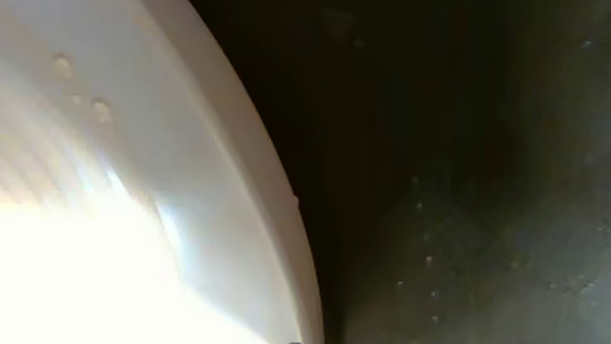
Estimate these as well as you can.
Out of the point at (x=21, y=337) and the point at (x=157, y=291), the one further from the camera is the point at (x=21, y=337).
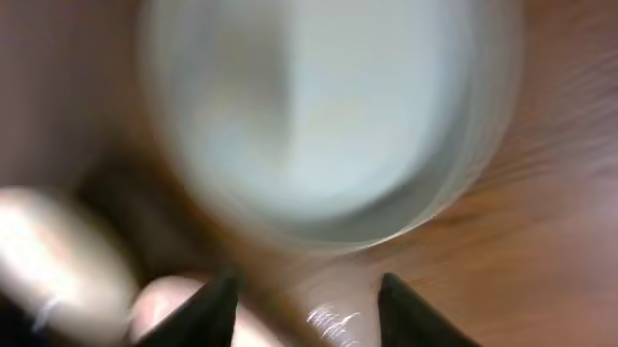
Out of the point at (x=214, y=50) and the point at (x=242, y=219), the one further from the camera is the point at (x=242, y=219).
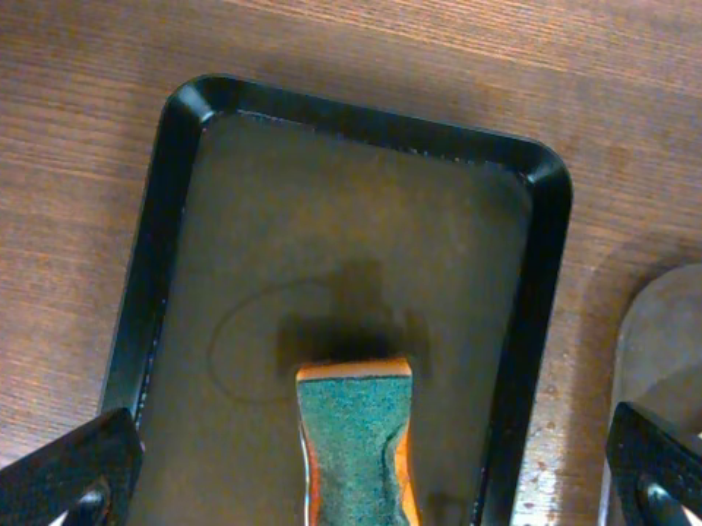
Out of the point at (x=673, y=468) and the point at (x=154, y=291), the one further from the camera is the point at (x=154, y=291).
